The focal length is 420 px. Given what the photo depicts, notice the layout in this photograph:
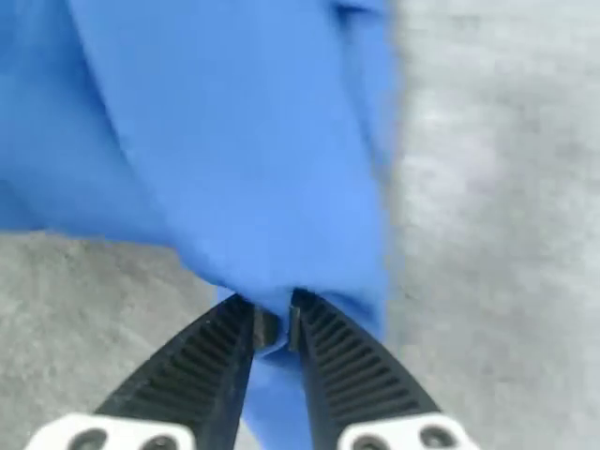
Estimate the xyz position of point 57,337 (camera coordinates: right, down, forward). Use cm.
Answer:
(-9.8, 4.4, 16.5)

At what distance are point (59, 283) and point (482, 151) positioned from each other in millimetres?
164

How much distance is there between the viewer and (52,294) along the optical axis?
16.0cm

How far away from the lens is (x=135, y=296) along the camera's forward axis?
163 mm

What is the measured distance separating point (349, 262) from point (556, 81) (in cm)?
9.6

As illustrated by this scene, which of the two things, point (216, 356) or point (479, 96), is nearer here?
point (216, 356)

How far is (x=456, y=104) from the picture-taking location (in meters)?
0.148

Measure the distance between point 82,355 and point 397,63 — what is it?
16.2cm

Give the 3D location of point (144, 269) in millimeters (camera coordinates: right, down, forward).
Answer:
(-62, 17, 160)

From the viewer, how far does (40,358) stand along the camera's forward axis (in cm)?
16.8

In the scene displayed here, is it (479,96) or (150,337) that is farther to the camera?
(150,337)

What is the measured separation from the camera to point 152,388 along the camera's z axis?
0.085m

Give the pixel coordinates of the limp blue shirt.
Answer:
[235, 141]

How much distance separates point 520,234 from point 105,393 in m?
0.179

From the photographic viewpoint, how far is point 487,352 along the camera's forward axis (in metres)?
0.180

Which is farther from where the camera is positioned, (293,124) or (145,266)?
(145,266)

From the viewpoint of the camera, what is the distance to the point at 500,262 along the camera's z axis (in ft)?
0.552

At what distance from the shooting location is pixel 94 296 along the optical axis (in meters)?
0.162
